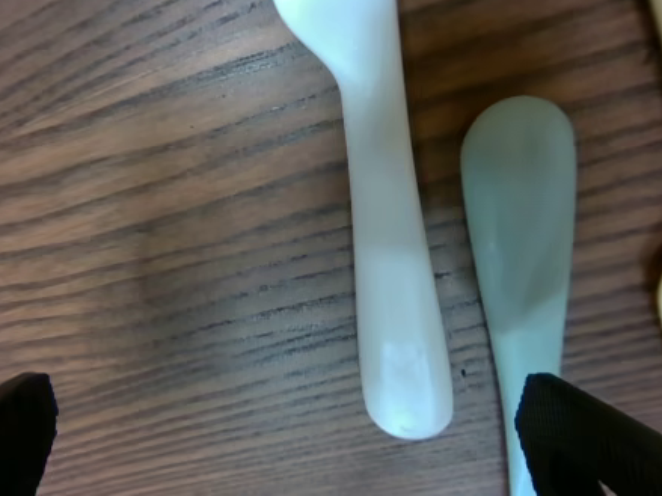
Operator: whats the distance to the point at (x=386, y=180) from the gripper fingers
(Unit: m) No need to be exact.
Robot: 0.05
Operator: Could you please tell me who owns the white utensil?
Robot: I'm sorry, but the photo doesn't show who owns it.
Operator: How far across, left or right, is the point at (x=522, y=257) from the jaws (m)? No need to be exact.
Robot: 0.05 right
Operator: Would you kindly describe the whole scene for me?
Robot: A glossy white utensil and a pale green, rounded-ended object lie side by side on a brown surface with dark wood grain. Dark gripper fingers show at the lower left and lower right, and small parts of yellowish objects peek in at the right edge.
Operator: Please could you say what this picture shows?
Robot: It shows a close view of a white utensil and a pale green utensil-like object on a brown wood-grain surface, with black gripper fingers at the lower corners.
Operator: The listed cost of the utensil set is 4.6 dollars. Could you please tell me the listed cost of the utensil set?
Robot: The listed cost is 4.6 dollars.
